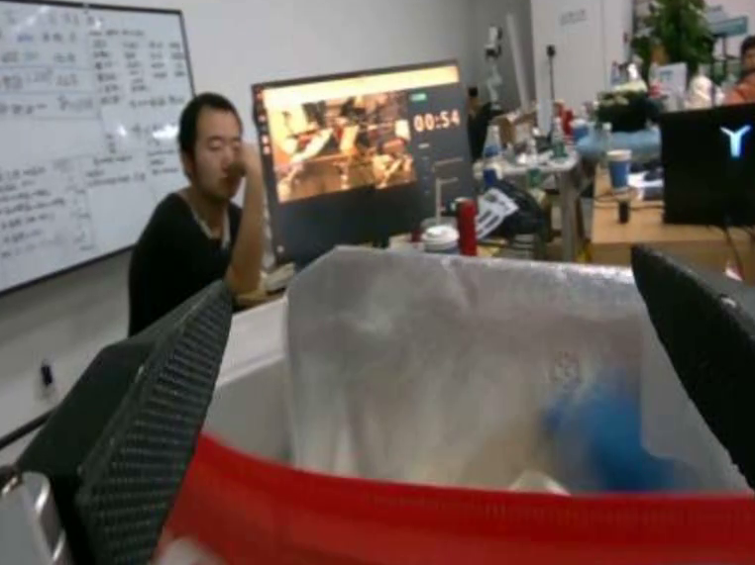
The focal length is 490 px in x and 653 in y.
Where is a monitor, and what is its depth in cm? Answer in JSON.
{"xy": [360, 144], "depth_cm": 139.3}
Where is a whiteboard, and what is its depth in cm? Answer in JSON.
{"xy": [50, 102], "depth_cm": 209.7}
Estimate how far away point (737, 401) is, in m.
0.09
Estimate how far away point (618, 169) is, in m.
1.87
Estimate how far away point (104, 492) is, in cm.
7.0
